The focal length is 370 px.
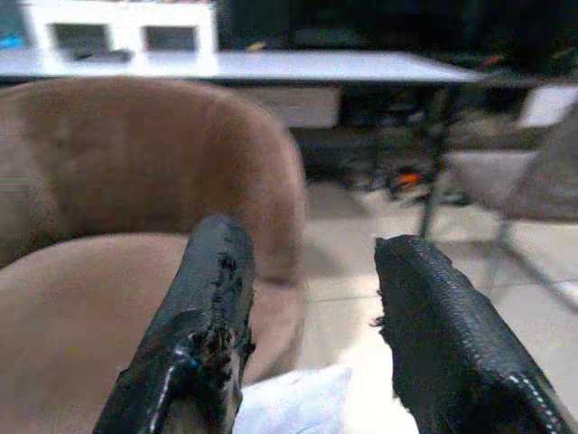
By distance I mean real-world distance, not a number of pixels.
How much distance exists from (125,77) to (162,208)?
0.34 m

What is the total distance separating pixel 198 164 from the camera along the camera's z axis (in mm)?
867

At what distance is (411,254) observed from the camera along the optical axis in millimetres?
82

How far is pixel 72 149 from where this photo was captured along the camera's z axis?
86.3 centimetres

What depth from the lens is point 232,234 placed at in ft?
0.27

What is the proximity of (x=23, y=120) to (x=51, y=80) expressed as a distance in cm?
13.9

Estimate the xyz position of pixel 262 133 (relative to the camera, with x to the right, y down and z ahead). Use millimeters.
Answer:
(-54, -173, 797)

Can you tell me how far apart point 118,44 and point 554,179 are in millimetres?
1651

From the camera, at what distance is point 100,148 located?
34.40 inches

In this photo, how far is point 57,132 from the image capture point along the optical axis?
85.7 centimetres

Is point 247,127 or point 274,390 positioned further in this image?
point 247,127

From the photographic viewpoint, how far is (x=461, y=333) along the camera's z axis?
0.200 feet

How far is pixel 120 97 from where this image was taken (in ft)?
2.91

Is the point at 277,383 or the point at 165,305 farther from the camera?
the point at 277,383

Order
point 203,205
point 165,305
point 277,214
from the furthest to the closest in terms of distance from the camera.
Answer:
point 203,205 → point 277,214 → point 165,305

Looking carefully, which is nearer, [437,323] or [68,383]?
[437,323]

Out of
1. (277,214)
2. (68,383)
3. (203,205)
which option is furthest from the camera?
(203,205)

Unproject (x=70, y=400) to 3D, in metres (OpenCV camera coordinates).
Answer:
(-0.310, 0.267, 0.528)

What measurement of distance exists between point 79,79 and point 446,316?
3.497 ft

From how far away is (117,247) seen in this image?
0.85 metres

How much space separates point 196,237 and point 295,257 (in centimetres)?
67.2

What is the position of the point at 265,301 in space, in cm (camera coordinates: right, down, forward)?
(-4.4, 17.4, 72.7)

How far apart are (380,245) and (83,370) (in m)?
0.61
